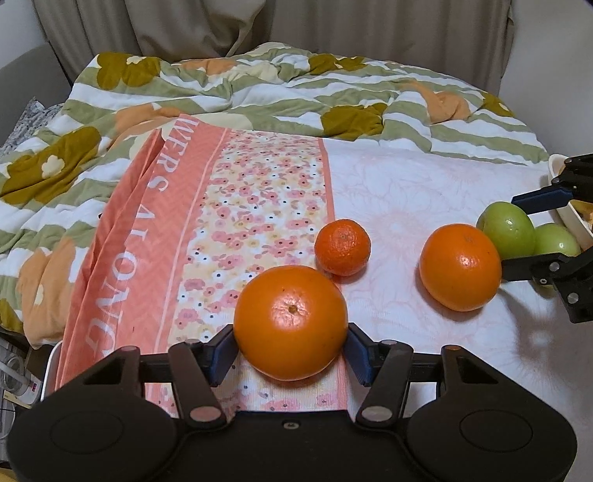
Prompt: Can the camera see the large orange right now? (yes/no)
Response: yes

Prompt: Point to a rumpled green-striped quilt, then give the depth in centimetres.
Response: (213, 82), 76.5 centimetres

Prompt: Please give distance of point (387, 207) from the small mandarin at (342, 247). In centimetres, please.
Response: 8.1 centimetres

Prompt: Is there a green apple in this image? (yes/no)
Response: yes

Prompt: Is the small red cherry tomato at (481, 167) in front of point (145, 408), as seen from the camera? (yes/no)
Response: not in frame

